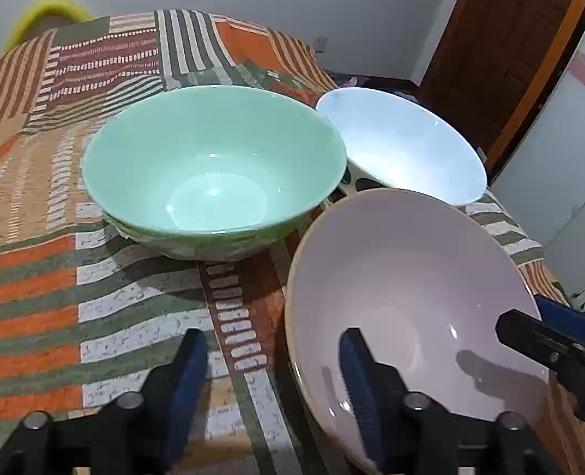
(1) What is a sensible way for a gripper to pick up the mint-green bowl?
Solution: Pinch it gently by the rim
(2) Any idea how far the mint-green bowl located at <215, 171> is from the pink bowl located at <405, 312>? Reply in plain English.
Solution: Roughly 15 cm in a straight line.
(3) Tell me the distance from the camera to the mint-green bowl located at <215, 171>. Reply in plain English.
Solution: 22 cm.
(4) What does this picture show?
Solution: Three pastel bowls, one pink, one mint-green and one pale blue, sit on a striped, patterned cloth, with dark gripper parts at the edges of the view.
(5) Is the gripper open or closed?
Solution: The gripper looks open, with its dark fingers spread apart.
(6) How far off is the spot at pixel <513, 203> from whoever took this picture? Reply in plain English.
Solution: Approximately 110 cm.
(7) The pink bowl located at <405, 312> — depth? Reply in plain English.
Solution: Its depth is about 19 cm.
